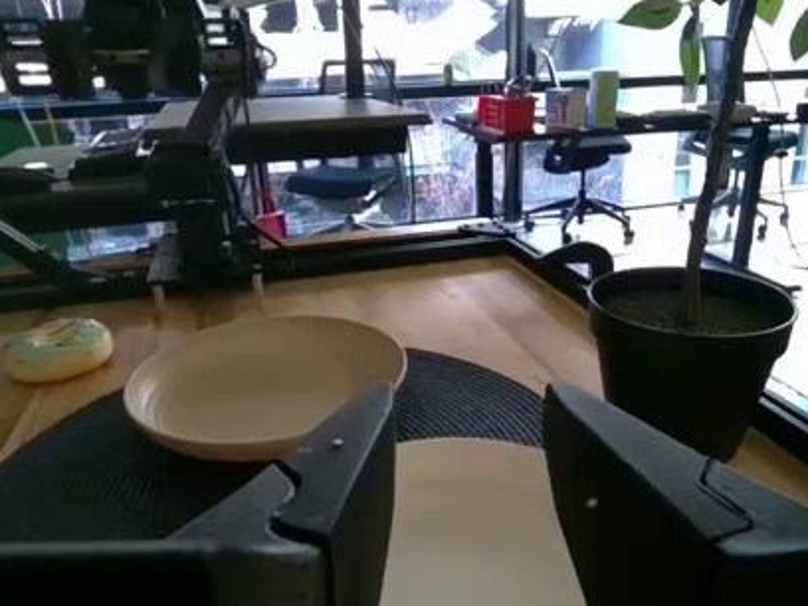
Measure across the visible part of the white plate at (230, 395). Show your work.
Physical span ≈ 18.9 cm
Edge pixels: (128, 408), (404, 369)
Apparent span = √((404 − 128)² + (408 − 369)²) = 279 px
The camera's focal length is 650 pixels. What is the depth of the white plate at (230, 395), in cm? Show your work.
Depth = focal length × physical span ÷ apparent span = 650 × 18.9 ÷ 279 = 44.0 cm
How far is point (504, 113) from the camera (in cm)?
236.2
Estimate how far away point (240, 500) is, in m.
0.066
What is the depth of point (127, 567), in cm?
3.5
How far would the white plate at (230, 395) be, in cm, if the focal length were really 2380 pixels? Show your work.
Depth = focal length × physical span ÷ apparent span = 2380 × 18.9 ÷ 279 = 161.2 cm
